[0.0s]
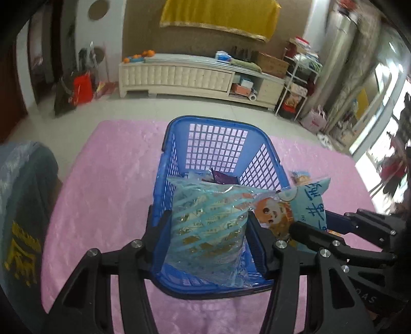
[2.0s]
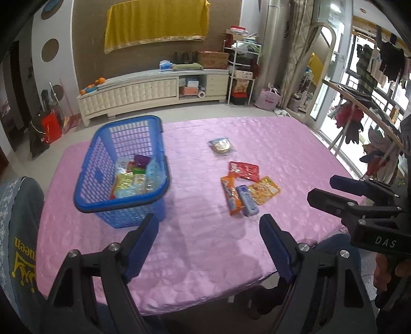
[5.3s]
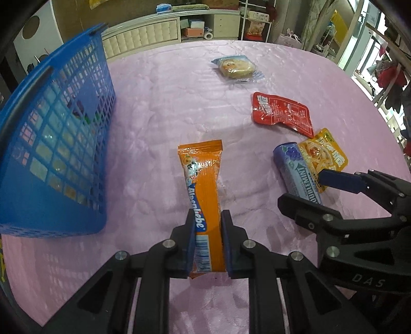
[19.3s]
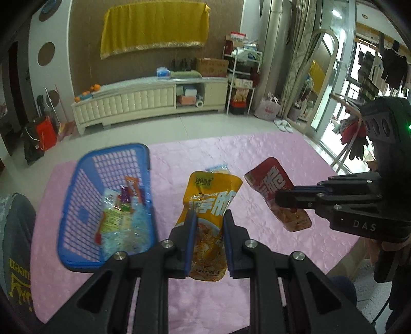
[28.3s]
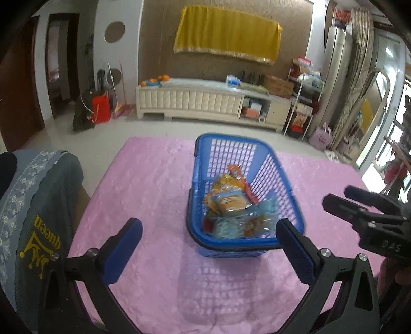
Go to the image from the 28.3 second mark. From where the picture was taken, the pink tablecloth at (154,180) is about forty-one centimetres away.
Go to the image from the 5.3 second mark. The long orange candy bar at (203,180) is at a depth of eleven centimetres.
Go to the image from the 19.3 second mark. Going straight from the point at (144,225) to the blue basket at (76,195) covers seventeen centimetres.
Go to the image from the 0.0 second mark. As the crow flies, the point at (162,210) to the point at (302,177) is thirty-seven centimetres.
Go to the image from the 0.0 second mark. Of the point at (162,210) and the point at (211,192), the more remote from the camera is the point at (162,210).
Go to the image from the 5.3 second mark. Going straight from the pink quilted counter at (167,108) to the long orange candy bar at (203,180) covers thirteen centimetres.
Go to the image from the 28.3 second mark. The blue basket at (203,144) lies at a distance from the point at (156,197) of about seventeen centimetres.
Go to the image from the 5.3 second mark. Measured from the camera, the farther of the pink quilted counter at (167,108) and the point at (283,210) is the pink quilted counter at (167,108).
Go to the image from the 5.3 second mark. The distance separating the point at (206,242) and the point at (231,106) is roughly seventeen centimetres.
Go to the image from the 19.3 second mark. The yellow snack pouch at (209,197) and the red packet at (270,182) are eight centimetres apart.
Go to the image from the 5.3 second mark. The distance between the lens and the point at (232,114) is nineteen centimetres.
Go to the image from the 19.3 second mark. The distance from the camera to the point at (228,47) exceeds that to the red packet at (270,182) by one hundred twenty centimetres.
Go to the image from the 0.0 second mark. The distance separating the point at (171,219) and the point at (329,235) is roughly twelve centimetres.
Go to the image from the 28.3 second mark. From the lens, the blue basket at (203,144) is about thirty-six centimetres away.
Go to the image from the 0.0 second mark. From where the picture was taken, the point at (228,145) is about thirty centimetres away.
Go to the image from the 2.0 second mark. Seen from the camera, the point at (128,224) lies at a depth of twenty-eight centimetres.
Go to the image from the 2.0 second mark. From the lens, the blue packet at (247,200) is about thirty-five centimetres away.
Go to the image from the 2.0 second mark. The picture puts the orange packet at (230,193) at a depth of thirty-seven centimetres.
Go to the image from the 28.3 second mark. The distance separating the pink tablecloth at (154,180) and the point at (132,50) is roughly one hundred eighty-one centimetres.
